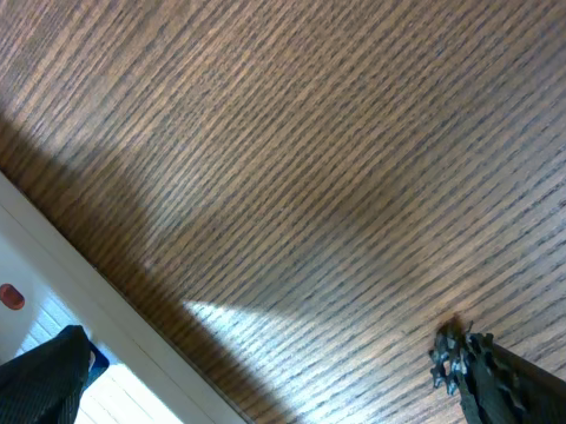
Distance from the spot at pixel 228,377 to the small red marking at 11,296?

about 64 millimeters

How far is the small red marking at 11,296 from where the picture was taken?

about 97 millimeters

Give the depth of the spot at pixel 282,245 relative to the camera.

about 102 millimeters

